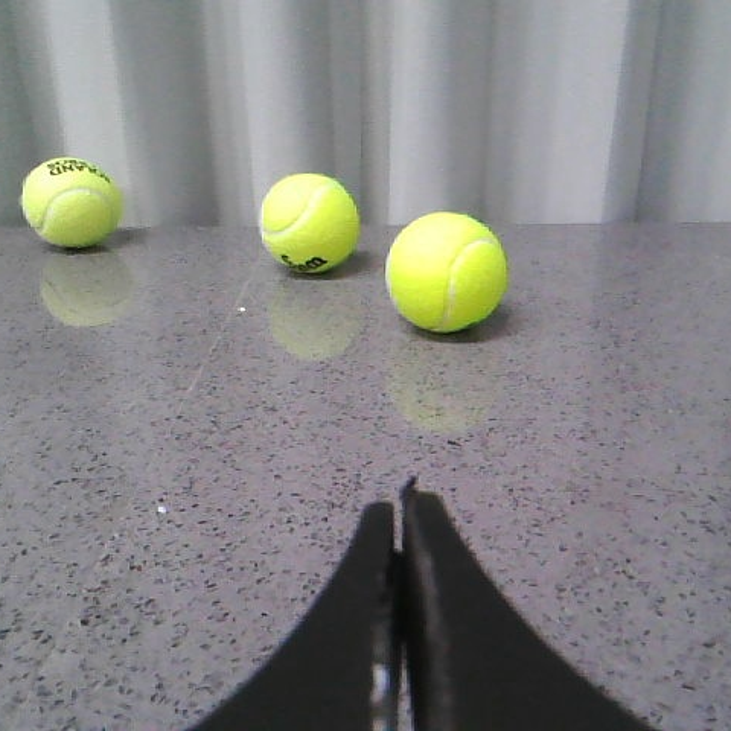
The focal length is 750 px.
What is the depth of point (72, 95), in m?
0.608
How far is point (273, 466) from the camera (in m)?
0.301
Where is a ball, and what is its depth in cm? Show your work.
Location: (446, 259)
Edges: (386, 272), (506, 272)
Span in the image = 506 - 386 = 120 px
Real span ≈ 6.6 cm
Distance from the camera = focal length * real span / span in the image = 750 * 6.6 / 120 = 41.2 cm
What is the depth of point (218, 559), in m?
0.250
